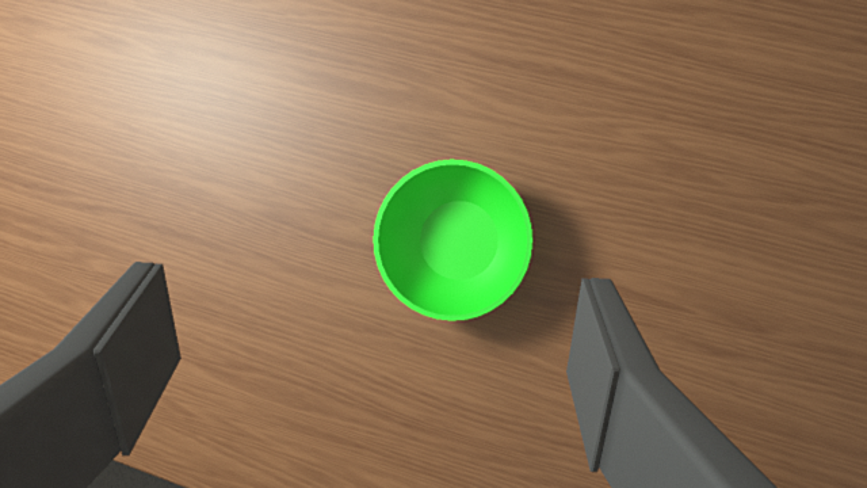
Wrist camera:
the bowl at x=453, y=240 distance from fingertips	30.8 cm
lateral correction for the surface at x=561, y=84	right
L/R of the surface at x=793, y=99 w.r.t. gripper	right
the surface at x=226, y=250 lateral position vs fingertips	left: 13.6 cm
